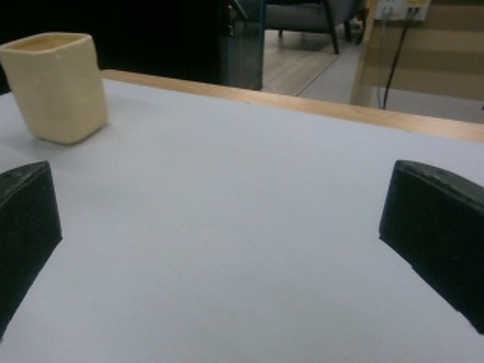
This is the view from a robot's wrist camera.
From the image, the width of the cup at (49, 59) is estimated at 3.8 inches.
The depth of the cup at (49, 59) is 13.1 inches.
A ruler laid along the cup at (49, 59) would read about 5.6 inches.
